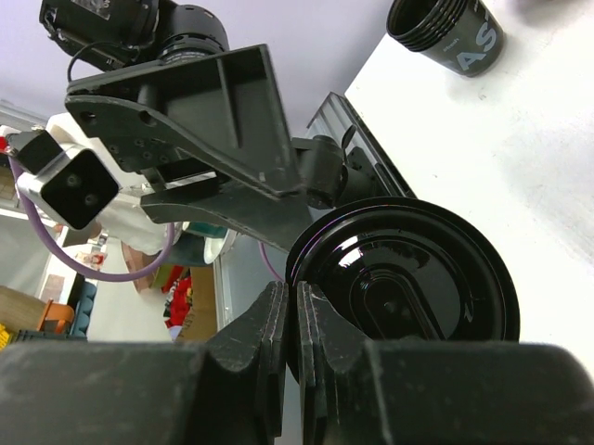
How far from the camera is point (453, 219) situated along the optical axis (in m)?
0.139

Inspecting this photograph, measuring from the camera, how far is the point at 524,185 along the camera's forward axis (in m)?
0.363

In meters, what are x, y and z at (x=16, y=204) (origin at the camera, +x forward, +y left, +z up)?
(2.329, 1.799, 0.109)

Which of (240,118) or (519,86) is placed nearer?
(240,118)

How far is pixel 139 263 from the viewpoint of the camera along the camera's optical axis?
2.427 metres

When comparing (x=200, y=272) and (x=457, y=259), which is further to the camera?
(x=200, y=272)

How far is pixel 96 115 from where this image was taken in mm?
174

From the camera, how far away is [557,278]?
31.7 cm

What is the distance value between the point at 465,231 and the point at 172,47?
20.5 centimetres

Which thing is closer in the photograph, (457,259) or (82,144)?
(457,259)

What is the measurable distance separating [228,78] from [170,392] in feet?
0.562

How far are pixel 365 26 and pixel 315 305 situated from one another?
69.6 cm

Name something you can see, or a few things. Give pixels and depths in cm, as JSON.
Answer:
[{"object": "round black lid", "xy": [408, 269], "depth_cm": 15.1}]

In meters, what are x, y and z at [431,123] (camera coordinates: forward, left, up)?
(0.496, -0.185, 0.133)

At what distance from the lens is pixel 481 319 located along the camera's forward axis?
14.1 centimetres

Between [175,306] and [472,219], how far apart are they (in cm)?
207.8

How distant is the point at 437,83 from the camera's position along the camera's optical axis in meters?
0.504

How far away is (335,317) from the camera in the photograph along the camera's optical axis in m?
0.094
